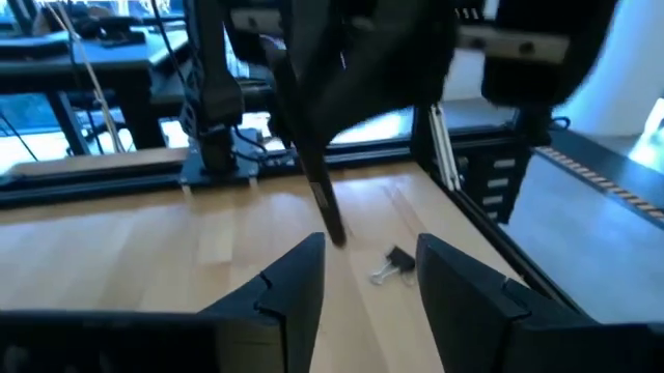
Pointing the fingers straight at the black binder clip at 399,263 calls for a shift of 7 centimeters to the right and 16 centimeters down.
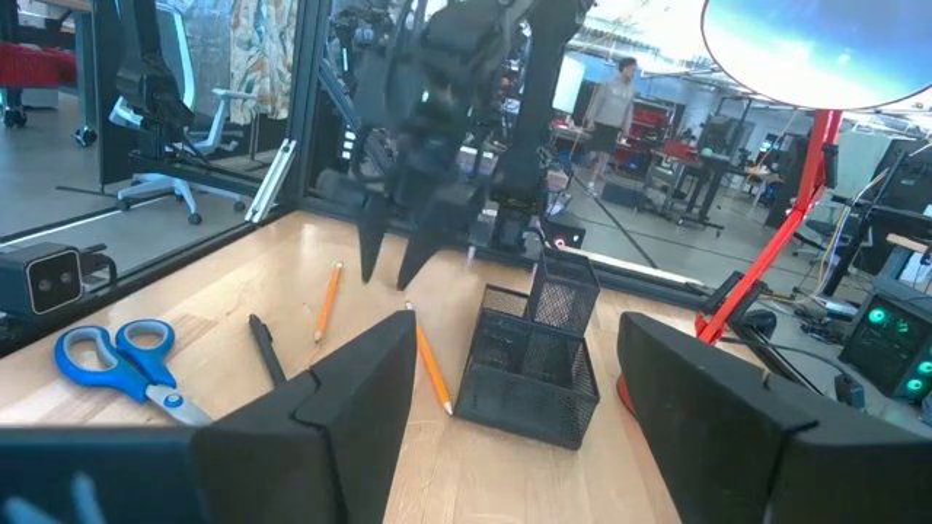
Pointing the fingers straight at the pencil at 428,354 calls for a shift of 5 centimeters to the left and 20 centimeters down.
